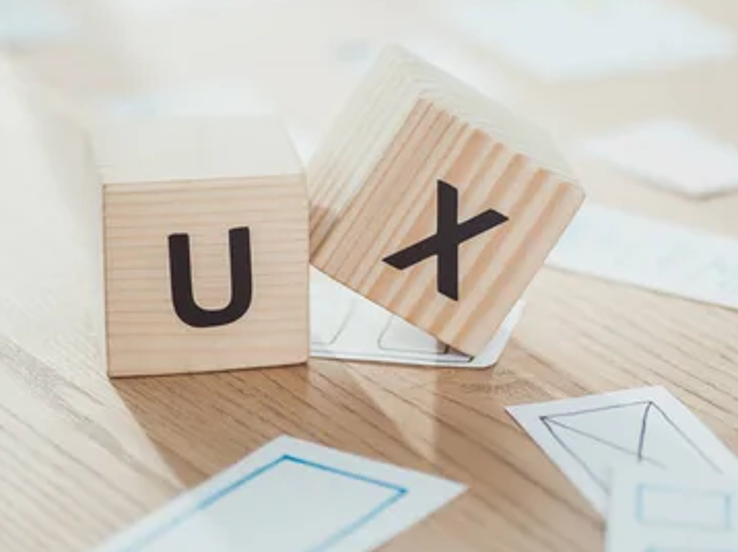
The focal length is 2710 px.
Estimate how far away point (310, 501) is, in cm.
52.4
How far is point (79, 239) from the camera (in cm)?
62.7
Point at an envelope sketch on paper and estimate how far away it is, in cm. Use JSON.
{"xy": [625, 439], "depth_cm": 54.7}
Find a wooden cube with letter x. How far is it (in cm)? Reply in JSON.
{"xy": [435, 200], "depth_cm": 55.9}
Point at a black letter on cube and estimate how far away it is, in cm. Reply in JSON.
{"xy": [186, 281], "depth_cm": 55.7}
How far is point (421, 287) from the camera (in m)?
0.565
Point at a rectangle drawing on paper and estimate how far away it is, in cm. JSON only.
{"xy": [264, 532], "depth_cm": 51.4}
